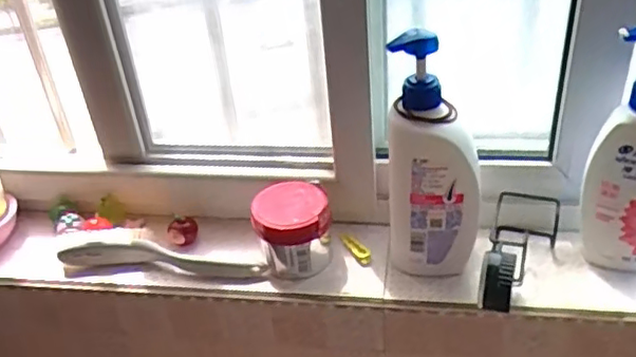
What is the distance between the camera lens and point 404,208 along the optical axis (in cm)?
63.3

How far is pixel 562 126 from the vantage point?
0.644 metres

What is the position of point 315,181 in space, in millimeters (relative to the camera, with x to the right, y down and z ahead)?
(-3, 3, 702)

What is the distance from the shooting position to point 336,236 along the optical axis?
2.336ft

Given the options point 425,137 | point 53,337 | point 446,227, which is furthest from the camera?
point 53,337

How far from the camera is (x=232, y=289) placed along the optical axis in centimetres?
66.9

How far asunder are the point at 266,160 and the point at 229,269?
0.129 metres

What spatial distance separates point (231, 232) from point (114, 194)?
5.79 inches

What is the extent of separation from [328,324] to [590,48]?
0.372 metres

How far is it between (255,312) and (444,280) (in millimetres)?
198

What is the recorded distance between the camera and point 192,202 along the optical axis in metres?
0.751

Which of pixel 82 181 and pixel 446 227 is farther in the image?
pixel 82 181

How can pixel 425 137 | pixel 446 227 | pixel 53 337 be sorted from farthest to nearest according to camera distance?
1. pixel 53 337
2. pixel 446 227
3. pixel 425 137

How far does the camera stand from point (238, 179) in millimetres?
731

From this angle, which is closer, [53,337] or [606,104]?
[606,104]

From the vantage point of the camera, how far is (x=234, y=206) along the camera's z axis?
744 millimetres

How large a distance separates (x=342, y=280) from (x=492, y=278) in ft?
0.525

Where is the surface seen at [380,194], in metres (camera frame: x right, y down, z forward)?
(0.070, 0.018, 0.715)

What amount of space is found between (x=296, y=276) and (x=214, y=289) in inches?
3.37

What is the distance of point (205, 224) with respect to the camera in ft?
2.490

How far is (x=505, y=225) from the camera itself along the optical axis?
2.255ft

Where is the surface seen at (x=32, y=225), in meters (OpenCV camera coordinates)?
(-0.331, 0.054, 0.746)

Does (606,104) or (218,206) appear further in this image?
(218,206)
